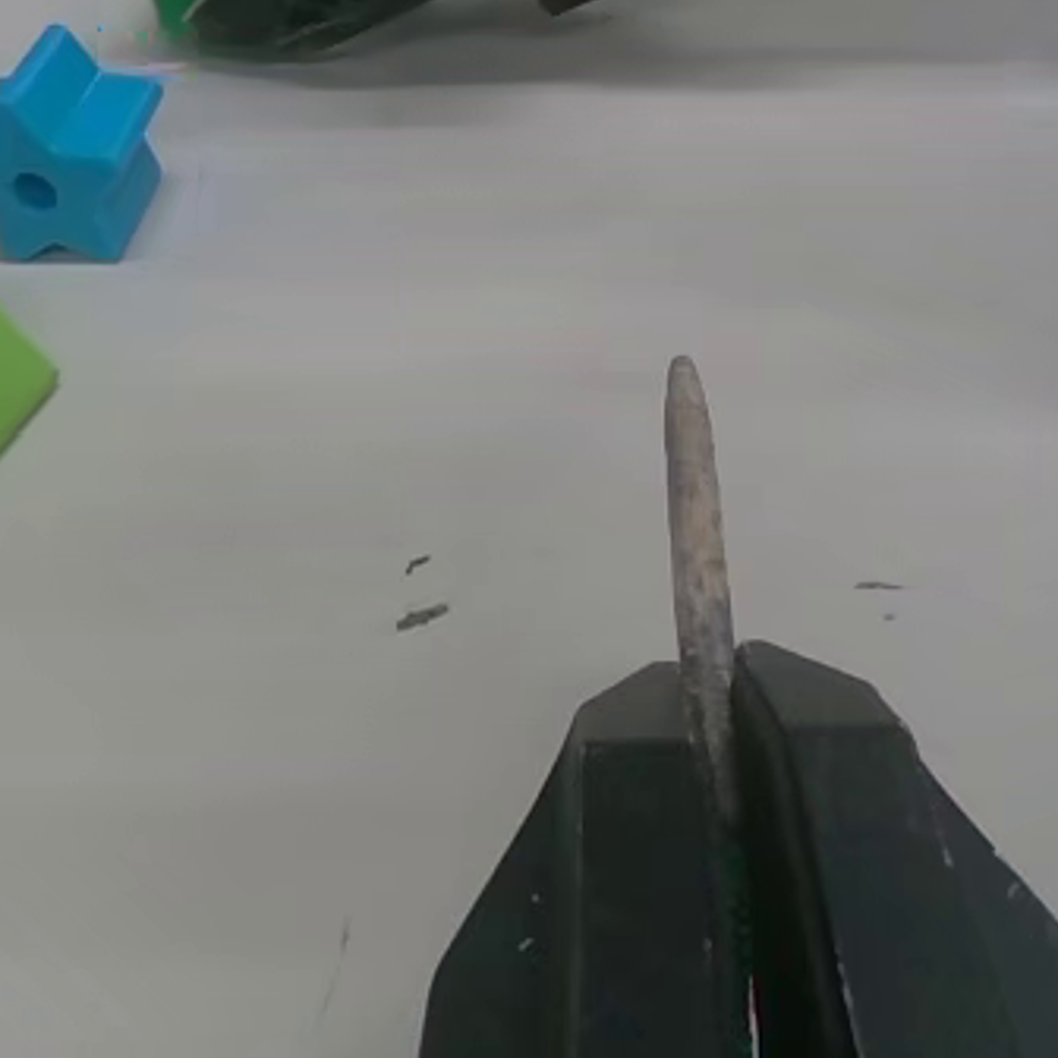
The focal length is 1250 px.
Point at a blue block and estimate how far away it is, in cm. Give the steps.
Position in the image: (51, 146)
Opposite edges: (3, 252), (104, 74)
Size in the image = sqrt((104 - 3)^2 + (252 - 74)^2) = 205 px
Actual size ≈ 3.7 cm
Depth = focal length * actual size / size in the image = 1250 * 3.7 / 205 = 22.6 cm
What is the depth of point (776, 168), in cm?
23.7
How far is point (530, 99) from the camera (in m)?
0.256
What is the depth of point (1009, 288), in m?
0.212
